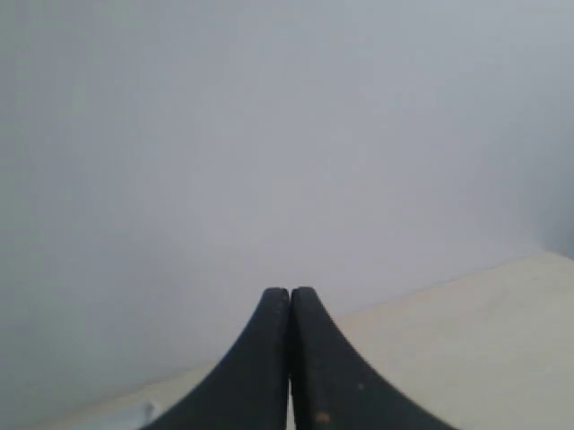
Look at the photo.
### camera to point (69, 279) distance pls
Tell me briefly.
The z-distance from the camera to point (69, 279) is 0.674 m.

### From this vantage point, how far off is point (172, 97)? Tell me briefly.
The estimated depth of point (172, 97) from the camera is 0.578 m.

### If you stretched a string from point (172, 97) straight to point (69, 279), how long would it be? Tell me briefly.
The segment joining point (172, 97) and point (69, 279) has a length of 0.326 m.

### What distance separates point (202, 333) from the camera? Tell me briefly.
In camera coordinates, point (202, 333) has a depth of 0.711 m.

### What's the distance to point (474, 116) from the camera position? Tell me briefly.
Point (474, 116) lies at roughly 0.661 m from the camera.

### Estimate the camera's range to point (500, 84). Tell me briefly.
Point (500, 84) sits 0.651 m from the camera.

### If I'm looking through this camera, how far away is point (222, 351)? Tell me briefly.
Looking through the camera, point (222, 351) is about 0.718 m away.

